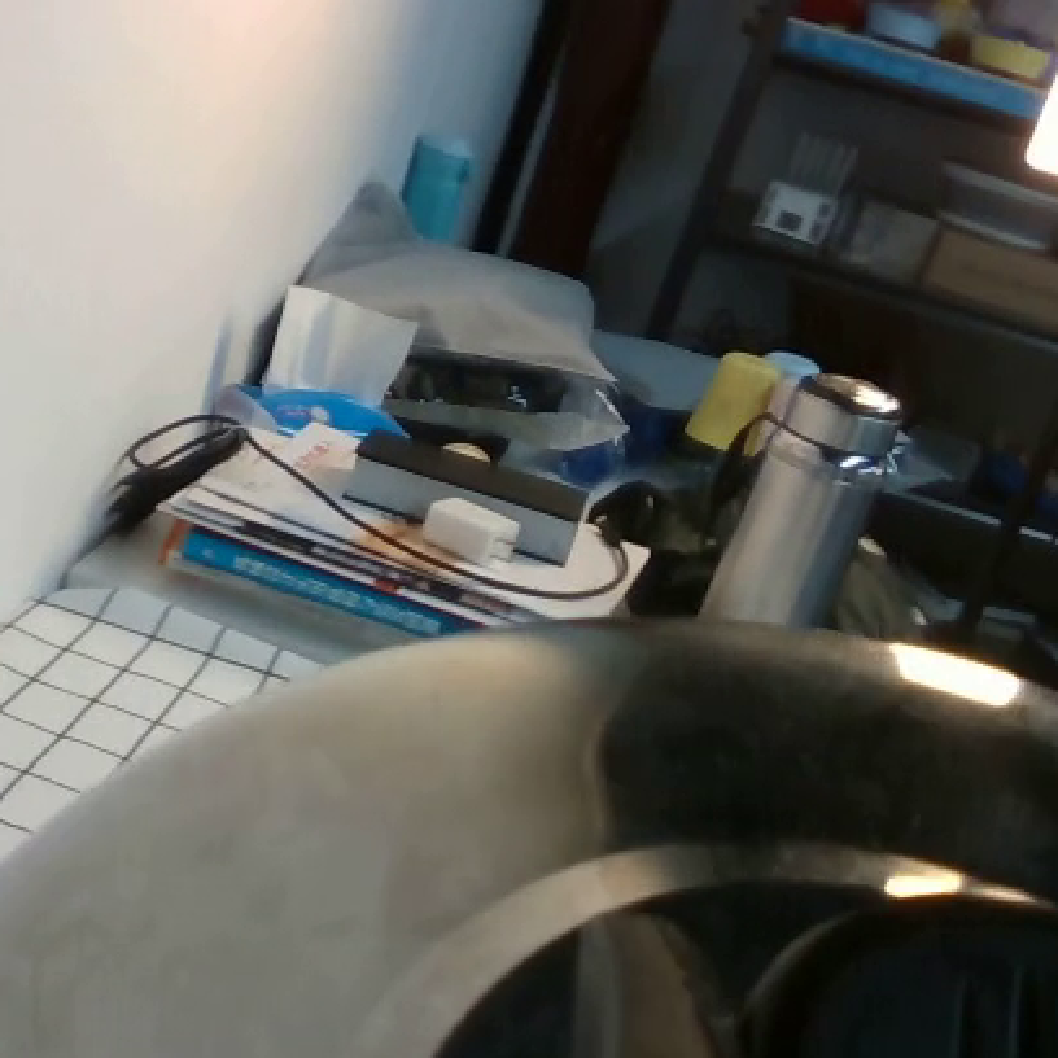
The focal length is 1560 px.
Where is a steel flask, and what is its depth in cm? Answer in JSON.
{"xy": [799, 506], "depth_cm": 146.9}
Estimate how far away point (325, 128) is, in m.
1.710
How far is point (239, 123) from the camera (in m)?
1.347
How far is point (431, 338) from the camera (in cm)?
200.4
